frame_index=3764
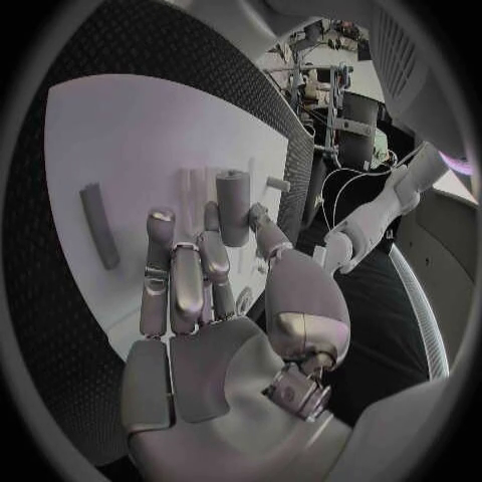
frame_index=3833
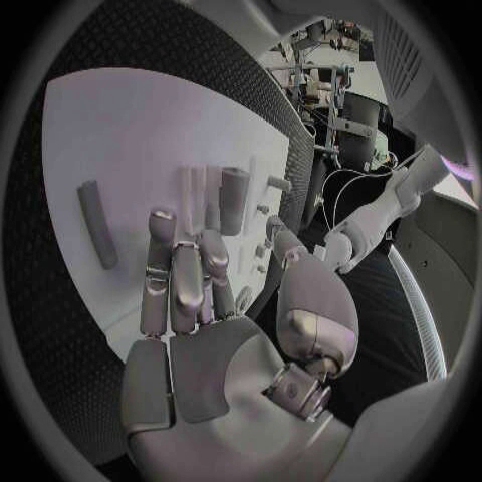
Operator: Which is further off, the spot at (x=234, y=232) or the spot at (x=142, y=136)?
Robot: Comparing the spot at (x=234, y=232) with the spot at (x=142, y=136), the object at greater depth is the spot at (x=234, y=232).
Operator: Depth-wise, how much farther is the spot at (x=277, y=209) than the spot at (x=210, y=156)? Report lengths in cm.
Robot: Seen from the camera, the spot at (x=277, y=209) lies further off than the spot at (x=210, y=156) by about 20.3 centimetres.
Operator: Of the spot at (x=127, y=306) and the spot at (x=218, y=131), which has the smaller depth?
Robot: Of the two, the spot at (x=127, y=306) and the spot at (x=218, y=131), the one nearest the camera is the spot at (x=127, y=306).
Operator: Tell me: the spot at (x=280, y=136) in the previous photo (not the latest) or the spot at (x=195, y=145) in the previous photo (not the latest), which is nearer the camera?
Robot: Of the spot at (x=280, y=136) in the previous photo (not the latest) and the spot at (x=195, y=145) in the previous photo (not the latest), the shallower in depth is the spot at (x=195, y=145) in the previous photo (not the latest).
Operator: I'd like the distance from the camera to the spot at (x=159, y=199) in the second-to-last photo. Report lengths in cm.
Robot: From where the picture was taken, the spot at (x=159, y=199) in the second-to-last photo is about 10.6 centimetres away.
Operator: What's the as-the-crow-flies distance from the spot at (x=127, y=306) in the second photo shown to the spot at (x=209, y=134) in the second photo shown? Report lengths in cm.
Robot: Measured point to point, the spot at (x=127, y=306) in the second photo shown and the spot at (x=209, y=134) in the second photo shown are 16.1 centimetres apart.
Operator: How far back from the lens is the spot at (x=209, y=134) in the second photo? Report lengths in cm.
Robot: From where the picture was taken, the spot at (x=209, y=134) in the second photo is about 12.1 centimetres away.
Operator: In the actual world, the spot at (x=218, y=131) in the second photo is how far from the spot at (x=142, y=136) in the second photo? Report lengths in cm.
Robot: The spot at (x=218, y=131) in the second photo and the spot at (x=142, y=136) in the second photo are 8.0 centimetres apart.
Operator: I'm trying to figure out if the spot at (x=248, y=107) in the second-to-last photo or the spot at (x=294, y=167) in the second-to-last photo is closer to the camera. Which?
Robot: Weighing the spot at (x=248, y=107) in the second-to-last photo against the spot at (x=294, y=167) in the second-to-last photo for camera distance, the nearer is the spot at (x=248, y=107) in the second-to-last photo.
